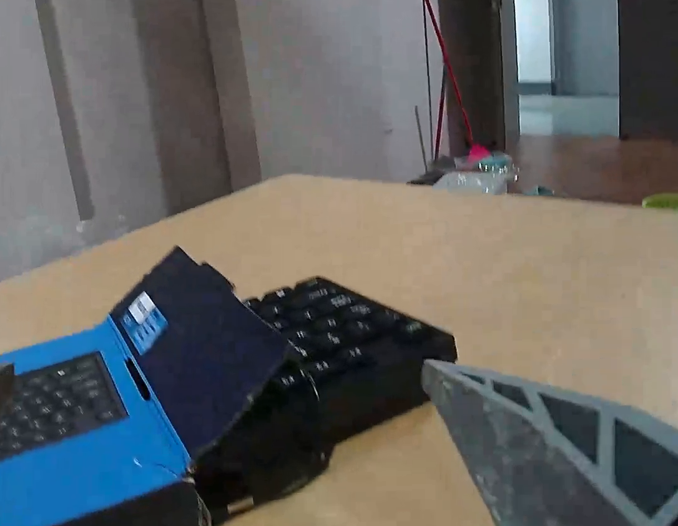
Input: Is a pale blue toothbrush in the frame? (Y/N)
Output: N
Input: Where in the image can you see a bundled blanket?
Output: bundled blanket not found
